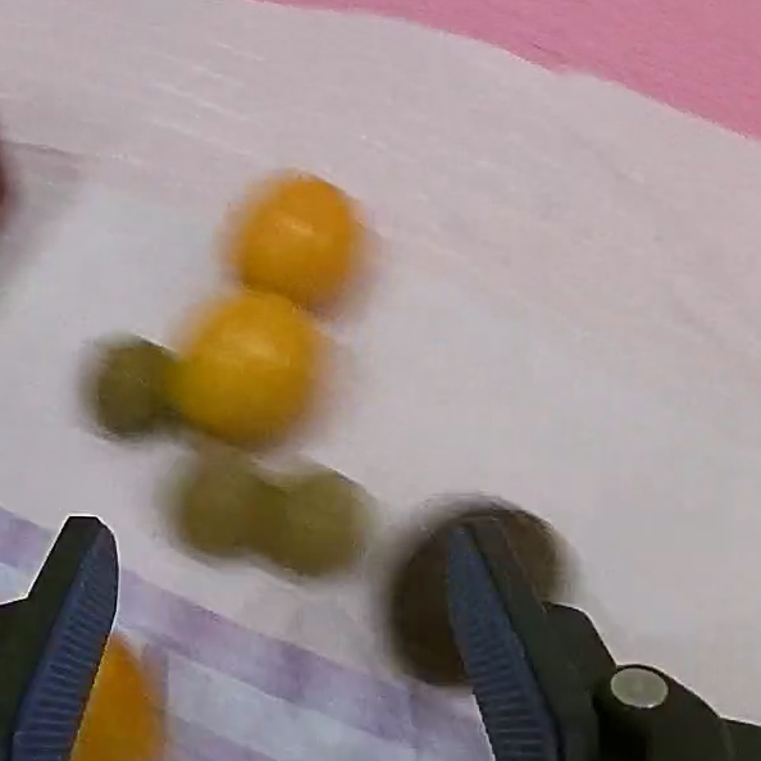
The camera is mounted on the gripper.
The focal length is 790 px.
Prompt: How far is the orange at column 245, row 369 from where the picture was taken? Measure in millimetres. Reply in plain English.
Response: About 182 millimeters from the camera.

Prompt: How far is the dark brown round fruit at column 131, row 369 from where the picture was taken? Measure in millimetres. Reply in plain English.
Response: About 194 millimeters from the camera.

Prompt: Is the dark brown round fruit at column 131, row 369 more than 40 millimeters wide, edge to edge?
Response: no

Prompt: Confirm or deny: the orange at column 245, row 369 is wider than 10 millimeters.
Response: yes

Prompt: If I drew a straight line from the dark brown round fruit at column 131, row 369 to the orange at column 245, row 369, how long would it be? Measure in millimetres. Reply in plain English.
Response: roughly 31 millimeters

